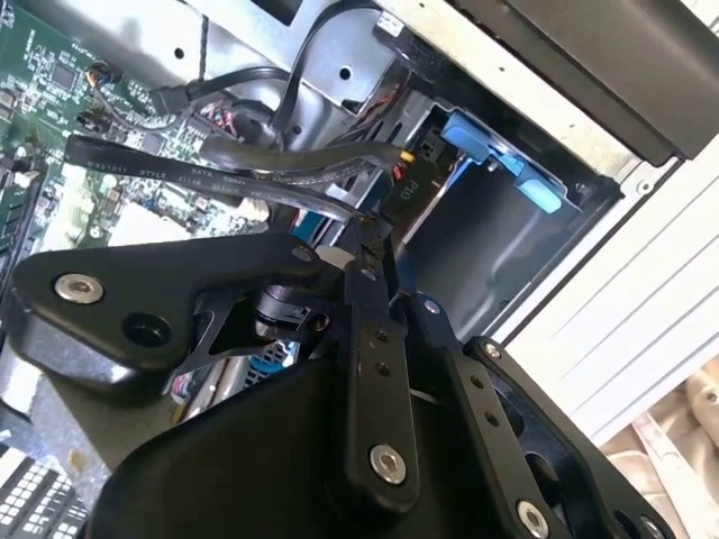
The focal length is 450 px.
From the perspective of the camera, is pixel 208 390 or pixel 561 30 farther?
pixel 208 390

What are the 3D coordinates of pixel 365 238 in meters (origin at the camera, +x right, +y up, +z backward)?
(0.002, 0.009, -0.136)

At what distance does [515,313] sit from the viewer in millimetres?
166

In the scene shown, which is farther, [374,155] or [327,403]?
[374,155]

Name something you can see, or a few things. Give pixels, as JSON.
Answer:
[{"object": "blue carrier", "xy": [494, 157]}, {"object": "black disk wire", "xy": [271, 168]}]

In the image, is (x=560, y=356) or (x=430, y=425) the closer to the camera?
(x=430, y=425)

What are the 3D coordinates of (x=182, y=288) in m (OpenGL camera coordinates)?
(-0.031, -0.003, -0.079)

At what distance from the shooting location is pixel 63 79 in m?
0.26

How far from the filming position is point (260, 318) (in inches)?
4.08

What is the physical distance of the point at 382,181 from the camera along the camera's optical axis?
0.16 meters

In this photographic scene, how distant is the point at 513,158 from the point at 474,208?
0.08 m

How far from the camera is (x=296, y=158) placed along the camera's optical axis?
0.15 m

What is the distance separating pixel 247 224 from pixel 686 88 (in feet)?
0.79

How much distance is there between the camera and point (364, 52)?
0.18m

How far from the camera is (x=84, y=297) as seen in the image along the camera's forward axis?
68 mm

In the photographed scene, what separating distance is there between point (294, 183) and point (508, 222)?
107 millimetres

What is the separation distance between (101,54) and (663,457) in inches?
28.01

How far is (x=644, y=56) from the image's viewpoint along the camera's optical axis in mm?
123
